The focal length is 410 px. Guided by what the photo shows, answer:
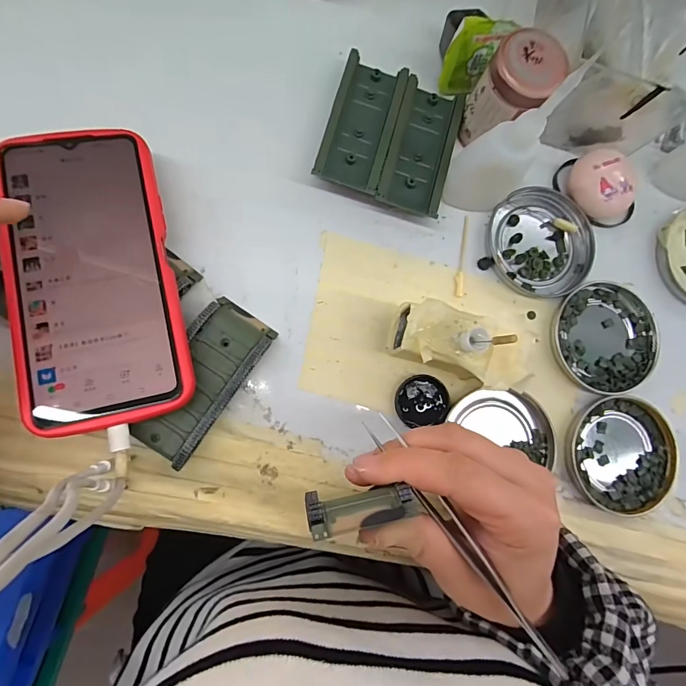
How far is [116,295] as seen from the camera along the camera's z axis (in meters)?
0.22

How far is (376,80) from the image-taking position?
285 mm

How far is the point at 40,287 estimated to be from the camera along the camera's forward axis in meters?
0.22

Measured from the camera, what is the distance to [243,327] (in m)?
0.25

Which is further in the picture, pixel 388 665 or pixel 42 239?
pixel 42 239

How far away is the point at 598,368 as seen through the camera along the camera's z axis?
29.1 centimetres

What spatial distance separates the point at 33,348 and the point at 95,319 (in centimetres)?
3.2

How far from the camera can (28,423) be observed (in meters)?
0.20

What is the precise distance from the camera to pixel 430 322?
241 millimetres

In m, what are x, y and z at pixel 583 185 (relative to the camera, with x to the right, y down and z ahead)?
(0.172, -0.113, 0.291)

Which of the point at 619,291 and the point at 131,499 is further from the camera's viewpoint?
the point at 619,291

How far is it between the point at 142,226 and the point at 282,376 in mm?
119

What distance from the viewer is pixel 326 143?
0.27m

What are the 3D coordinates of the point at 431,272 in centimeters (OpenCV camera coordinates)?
(6.2, -4.9, 28.4)

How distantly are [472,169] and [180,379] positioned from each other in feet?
0.71

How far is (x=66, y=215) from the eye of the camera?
0.23 metres

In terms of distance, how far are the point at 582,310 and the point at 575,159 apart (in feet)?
0.37

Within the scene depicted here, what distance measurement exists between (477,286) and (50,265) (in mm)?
261

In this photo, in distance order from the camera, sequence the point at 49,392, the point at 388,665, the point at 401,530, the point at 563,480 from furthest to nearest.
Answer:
1. the point at 563,480
2. the point at 49,392
3. the point at 388,665
4. the point at 401,530

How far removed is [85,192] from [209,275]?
0.08 meters

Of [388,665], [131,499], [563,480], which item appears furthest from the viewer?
[563,480]

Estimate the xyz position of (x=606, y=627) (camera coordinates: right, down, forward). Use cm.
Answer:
(12.7, 13.8, 19.7)
